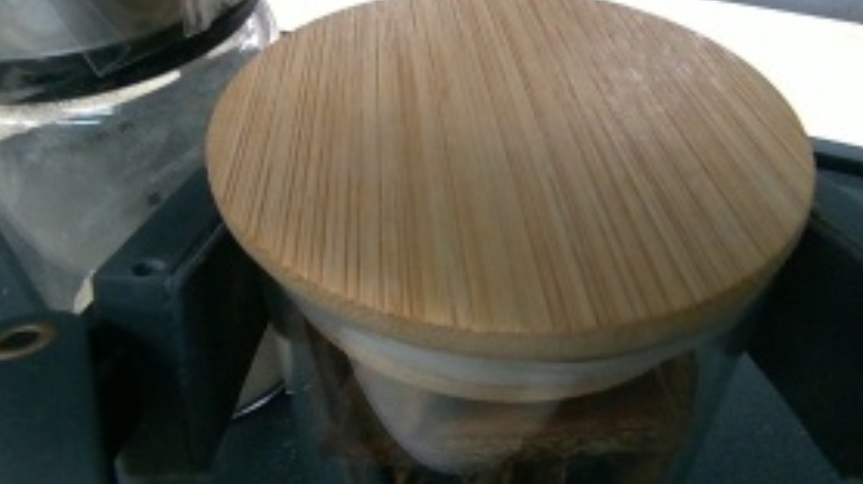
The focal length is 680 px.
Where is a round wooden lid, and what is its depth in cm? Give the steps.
Pixel: (513, 169)
Edges: (212, 175), (811, 175)
Apparent size = 811 - 212 = 599 px
True size ≈ 5.6 cm
Distance from the camera = focal length × true size / apparent size = 680 × 5.6 / 599 = 6.4 cm
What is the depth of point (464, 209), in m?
0.058
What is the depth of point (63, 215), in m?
0.104
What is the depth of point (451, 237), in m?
0.055
